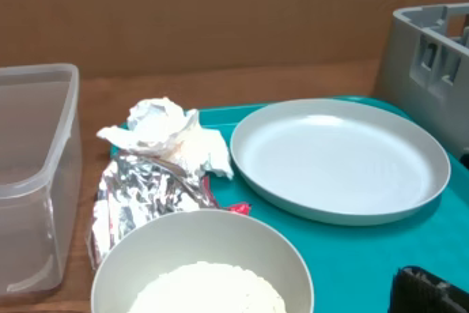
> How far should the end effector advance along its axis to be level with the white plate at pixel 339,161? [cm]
28.7 cm.
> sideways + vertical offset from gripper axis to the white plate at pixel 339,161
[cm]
Right by 14.7 cm, then down by 13.9 cm.
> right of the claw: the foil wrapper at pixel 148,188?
No.
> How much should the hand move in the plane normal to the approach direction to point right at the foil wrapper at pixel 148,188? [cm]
Left by 2.5 cm, then down by 11.2 cm.
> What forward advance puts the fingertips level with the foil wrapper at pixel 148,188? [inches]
7.9 in.
